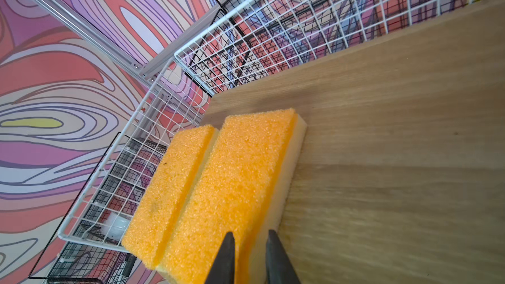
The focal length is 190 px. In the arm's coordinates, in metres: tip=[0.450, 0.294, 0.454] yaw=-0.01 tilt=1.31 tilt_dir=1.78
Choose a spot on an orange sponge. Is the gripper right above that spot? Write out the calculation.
Orange sponge: pixel (230, 175)
Going straight down, the gripper lands at: (250, 243)
Gap right in the picture ~ -0.014 m
Gap up in the picture ~ 0.043 m
Picture right, in the arm's axes = (cos(yaw), sin(yaw)) = (cos(-0.01), sin(-0.01)) = (1.000, -0.010)
Picture up, in the arm's axes = (-sin(yaw), cos(yaw)) = (0.010, 1.000)
Move = gap right * picture right + gap up * picture up = -0.014 * (1.000, -0.010) + 0.043 * (0.010, 1.000) = (-0.014, 0.043) m
Target = tip + move = (0.450, 0.294) + (-0.014, 0.043) = (0.436, 0.337) m
Distance to move = sqrt((-0.014)**2 + 0.043**2) = 0.045 m
Lined up (within 0.02 m)? 0.045 >= 0.02, so no
